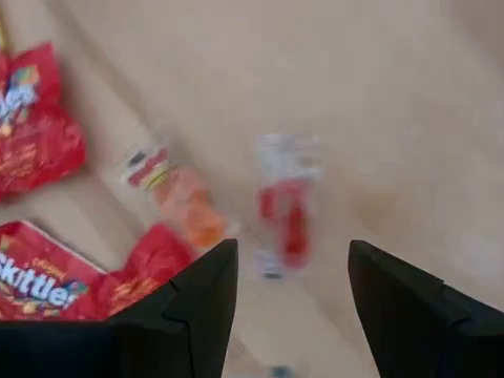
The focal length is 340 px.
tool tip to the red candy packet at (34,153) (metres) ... 0.154
